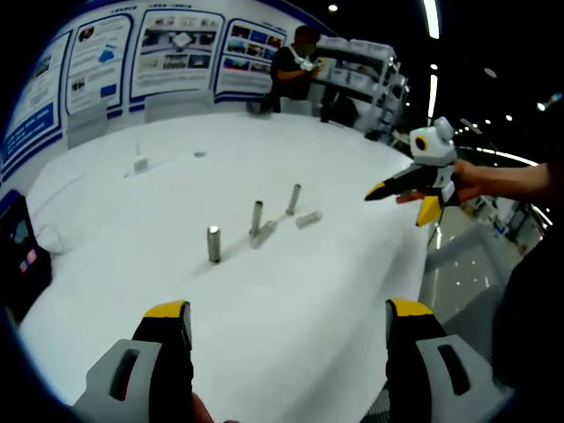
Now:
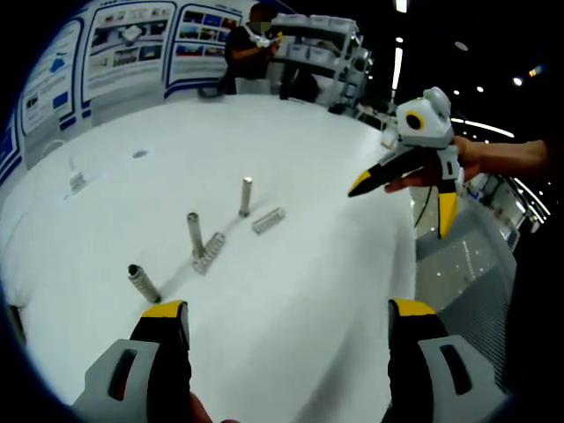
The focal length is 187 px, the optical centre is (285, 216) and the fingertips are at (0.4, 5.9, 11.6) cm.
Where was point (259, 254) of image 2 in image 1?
[299, 245]
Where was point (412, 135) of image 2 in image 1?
[420, 155]
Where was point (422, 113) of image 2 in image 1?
[427, 137]
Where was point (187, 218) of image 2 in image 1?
[255, 203]
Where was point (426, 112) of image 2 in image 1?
[430, 136]
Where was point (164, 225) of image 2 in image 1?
[225, 210]
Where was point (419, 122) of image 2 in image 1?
[424, 144]
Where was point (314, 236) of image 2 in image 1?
[343, 236]
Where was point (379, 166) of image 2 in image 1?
[392, 179]
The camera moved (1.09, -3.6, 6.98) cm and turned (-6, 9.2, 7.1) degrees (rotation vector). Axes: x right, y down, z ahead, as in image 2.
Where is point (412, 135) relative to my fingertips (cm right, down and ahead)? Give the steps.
In image 1: (420, 155)
Lens distortion: too large to triangulate
Depth by eye ≈ 19.2 cm
Right of the camera ≈ 17.2 cm
Down from the camera ≈ -10.9 cm
From the fingertips = (right, down, depth) − fingertips = (17.2, -10.9, 19.2) − (0.4, 5.9, 11.6) = (16.8, -16.8, 7.6) cm
Would closing now pinch that exact spot? no
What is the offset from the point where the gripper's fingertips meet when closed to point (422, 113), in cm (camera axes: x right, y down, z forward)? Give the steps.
In image 1: (427, 137)
Lens distortion: too large to triangulate
Depth by eye ≈ 15.5 cm
Right of the camera ≈ 16.6 cm
Down from the camera ≈ -12.5 cm
From the fingertips = (right, down, depth) − fingertips = (16.6, -12.5, 15.5) − (0.4, 5.9, 11.6) = (16.2, -18.4, 3.9) cm
Would closing now pinch that exact spot? no
